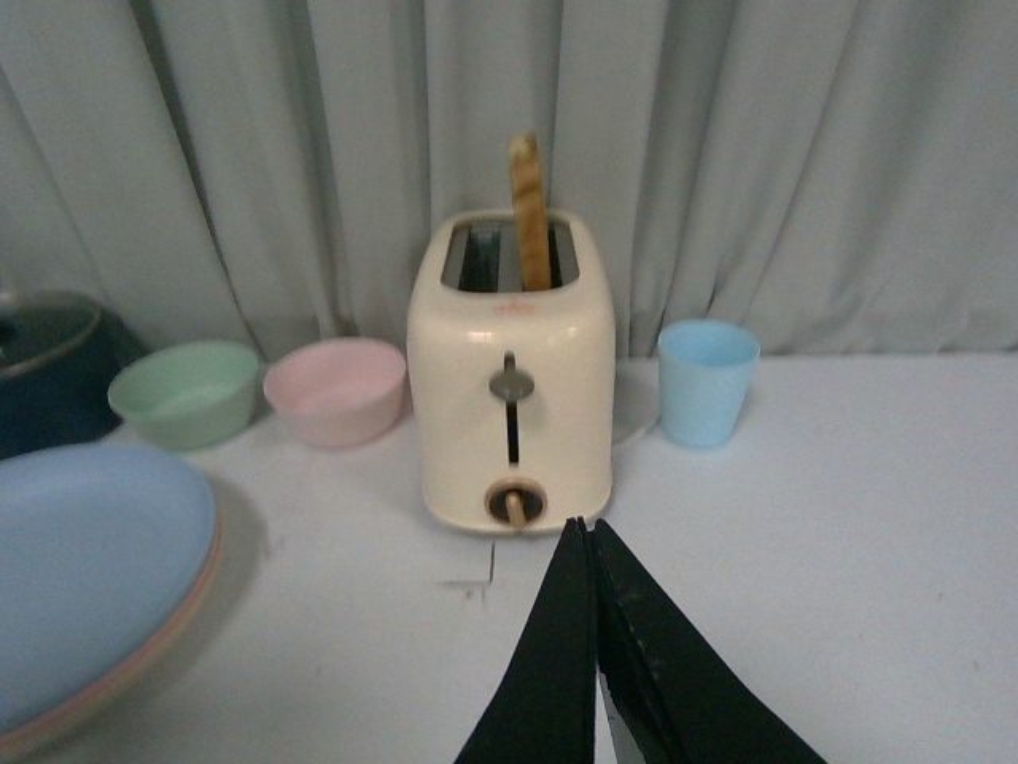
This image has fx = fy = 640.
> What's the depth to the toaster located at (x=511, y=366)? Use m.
0.346 meters
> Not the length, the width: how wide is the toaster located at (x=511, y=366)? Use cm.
12.1 centimeters
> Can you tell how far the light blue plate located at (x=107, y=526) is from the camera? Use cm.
43.5 centimeters
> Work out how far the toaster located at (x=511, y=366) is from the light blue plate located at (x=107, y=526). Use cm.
31.3 centimeters
